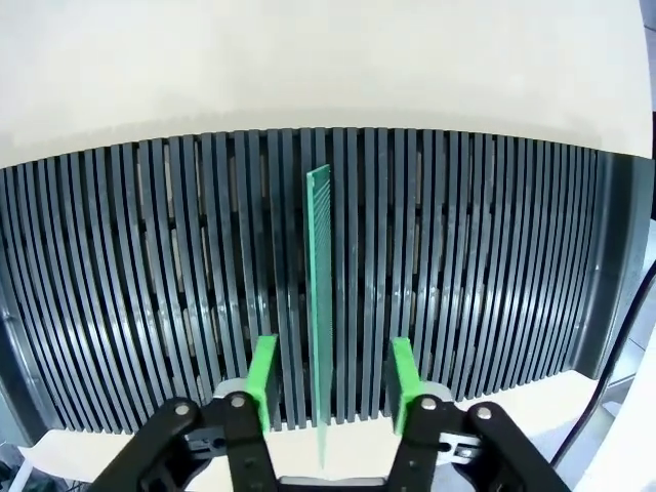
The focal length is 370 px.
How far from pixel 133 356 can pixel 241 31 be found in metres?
0.190

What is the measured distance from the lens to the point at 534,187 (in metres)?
0.200

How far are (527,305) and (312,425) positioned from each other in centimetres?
16.5

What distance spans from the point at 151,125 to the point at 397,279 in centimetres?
16.0

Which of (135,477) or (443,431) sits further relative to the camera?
(443,431)

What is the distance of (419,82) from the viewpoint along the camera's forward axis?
0.191 metres

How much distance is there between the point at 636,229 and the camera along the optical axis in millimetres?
196

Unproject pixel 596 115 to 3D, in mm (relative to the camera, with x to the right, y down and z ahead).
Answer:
(210, -109, 216)

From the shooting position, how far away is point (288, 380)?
209 millimetres

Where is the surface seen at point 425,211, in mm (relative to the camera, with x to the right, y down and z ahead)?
(53, -24, 193)

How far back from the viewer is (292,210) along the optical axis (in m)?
0.180

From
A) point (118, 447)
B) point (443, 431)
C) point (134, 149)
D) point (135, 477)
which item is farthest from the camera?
point (118, 447)

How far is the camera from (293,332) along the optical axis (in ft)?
0.653

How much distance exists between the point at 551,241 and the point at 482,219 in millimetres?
61

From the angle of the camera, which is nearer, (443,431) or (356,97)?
(443,431)

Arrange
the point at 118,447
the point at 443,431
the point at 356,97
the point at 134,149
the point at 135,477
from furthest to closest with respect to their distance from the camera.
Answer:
the point at 118,447 → the point at 356,97 → the point at 134,149 → the point at 443,431 → the point at 135,477

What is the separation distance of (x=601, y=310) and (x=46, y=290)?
0.377 metres

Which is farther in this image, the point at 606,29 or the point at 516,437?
the point at 606,29

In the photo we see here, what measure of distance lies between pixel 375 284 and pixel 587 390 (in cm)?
30.2

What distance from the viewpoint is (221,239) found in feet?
0.597

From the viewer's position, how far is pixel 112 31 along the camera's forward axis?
0.502ft

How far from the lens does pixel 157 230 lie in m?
0.173

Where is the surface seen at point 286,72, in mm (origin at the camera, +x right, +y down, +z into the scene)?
(-22, -98, 179)
